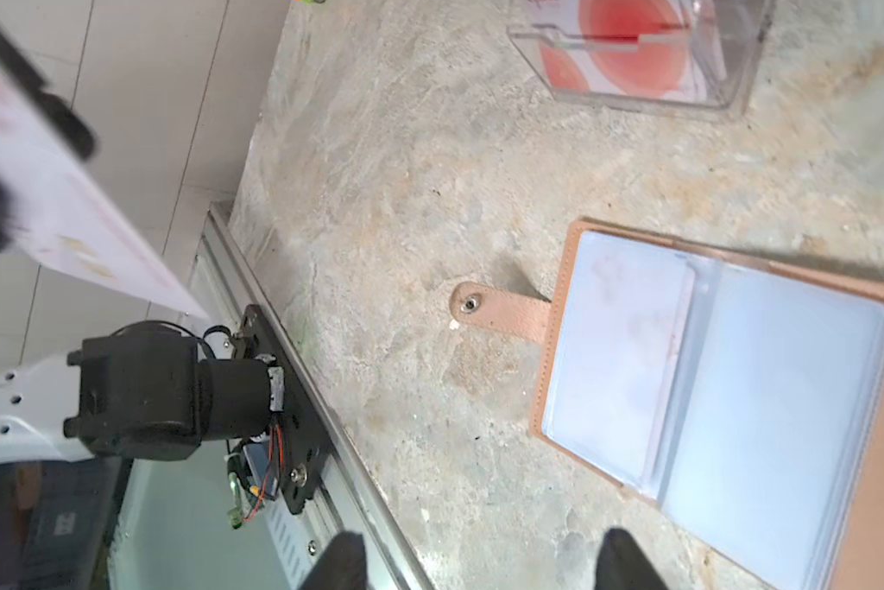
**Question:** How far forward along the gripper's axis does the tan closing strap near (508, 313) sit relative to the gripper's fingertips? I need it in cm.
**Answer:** roughly 20.4 cm

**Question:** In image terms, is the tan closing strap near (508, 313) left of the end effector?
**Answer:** no

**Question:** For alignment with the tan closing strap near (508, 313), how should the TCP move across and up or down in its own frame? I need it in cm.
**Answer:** right by 1.6 cm, down by 9.6 cm

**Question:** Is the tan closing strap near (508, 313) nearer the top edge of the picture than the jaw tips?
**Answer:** yes

